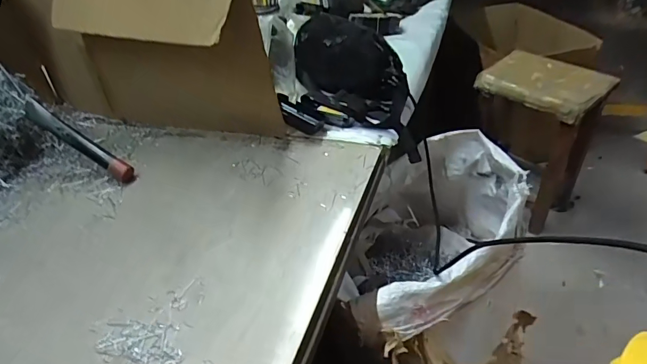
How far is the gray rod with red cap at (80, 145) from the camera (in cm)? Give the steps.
Opposite edges: (24, 105), (134, 180)
Actual size ≈ 20.4 cm
Size in the image = √((134 − 24)² + (180 − 105)²) = 133 px
Focal length ≈ 430 px
Distance = focal length × actual size / size in the image = 430 × 20.4 / 133 = 66.0 cm
